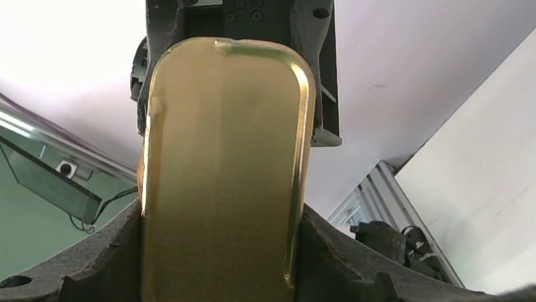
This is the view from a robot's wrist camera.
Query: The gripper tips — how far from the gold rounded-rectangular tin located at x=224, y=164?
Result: 3.5 cm
